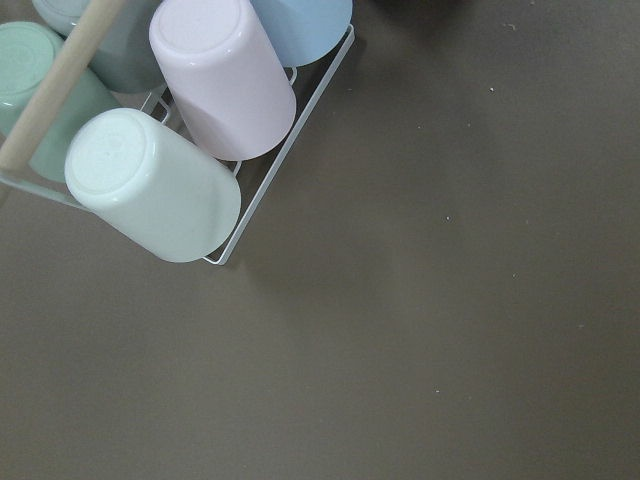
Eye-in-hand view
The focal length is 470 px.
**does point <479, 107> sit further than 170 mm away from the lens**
Yes

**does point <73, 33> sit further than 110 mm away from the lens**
Yes

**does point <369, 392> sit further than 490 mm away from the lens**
No

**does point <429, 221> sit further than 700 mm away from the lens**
No

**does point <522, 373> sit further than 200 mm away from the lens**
Yes

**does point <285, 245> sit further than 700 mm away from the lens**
No

